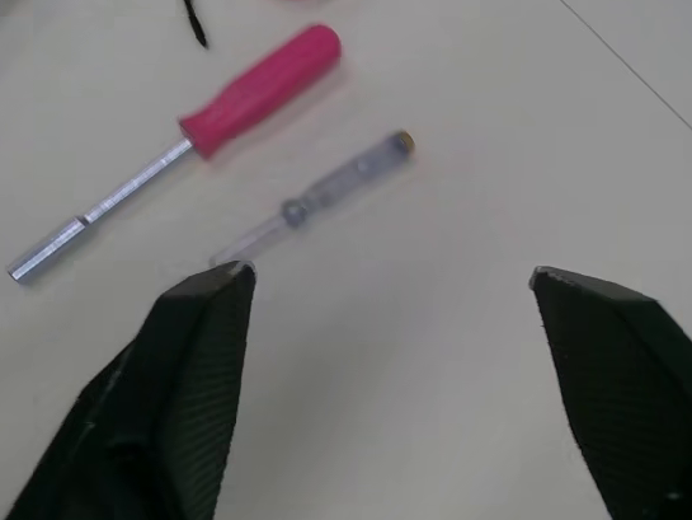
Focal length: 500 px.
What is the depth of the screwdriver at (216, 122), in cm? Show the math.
True size ≈ 17.6 cm
Edges: (7, 271), (337, 36)
Apparent size = √((337 - 7)² + (271 - 36)²) = 405 px
Depth = focal length × true size / apparent size = 500 × 17.6 / 405 = 21.7 cm
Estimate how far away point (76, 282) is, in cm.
20.2
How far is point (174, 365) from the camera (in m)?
0.062
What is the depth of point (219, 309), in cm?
7.5
